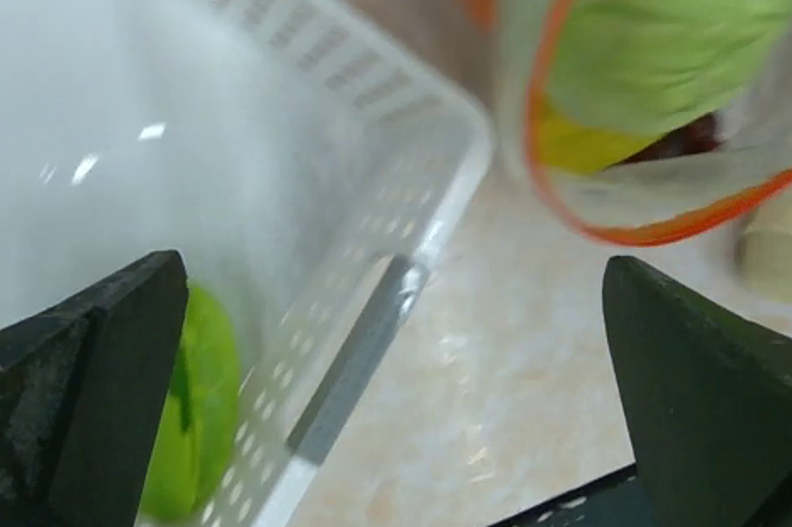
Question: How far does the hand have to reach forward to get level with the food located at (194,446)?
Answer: 0.7 inches

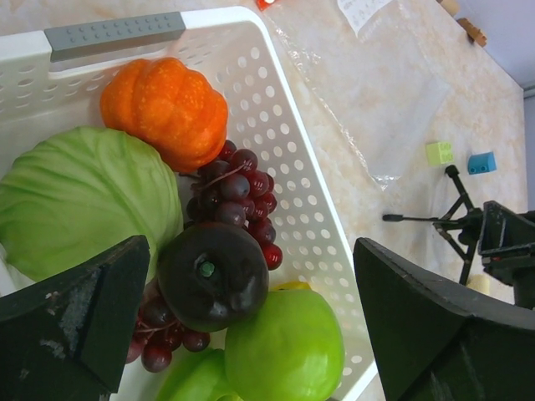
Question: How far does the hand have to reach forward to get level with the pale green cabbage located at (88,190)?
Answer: 1.4 inches

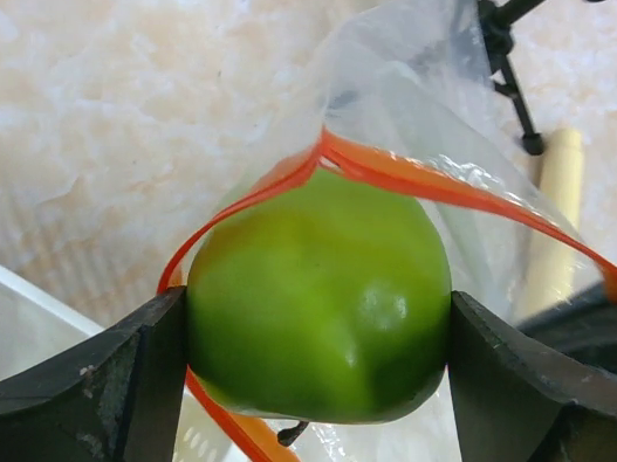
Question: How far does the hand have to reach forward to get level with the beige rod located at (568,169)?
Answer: 9.1 inches

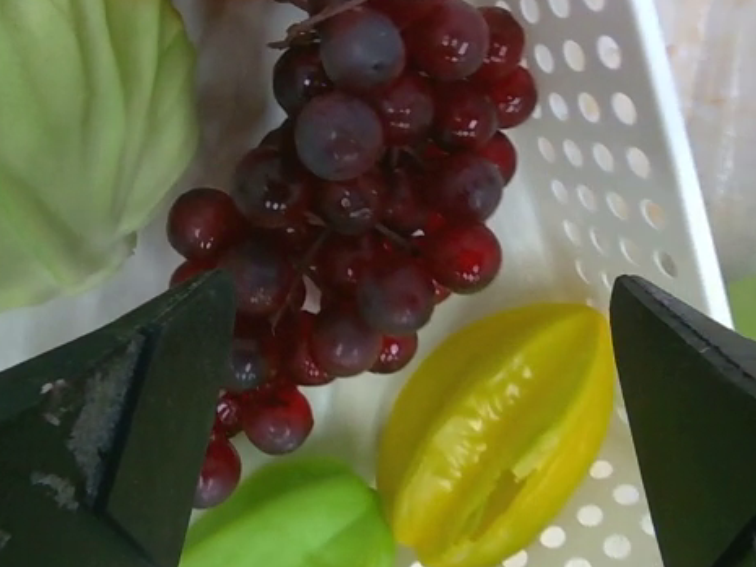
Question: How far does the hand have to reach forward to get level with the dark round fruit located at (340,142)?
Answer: 1.3 inches

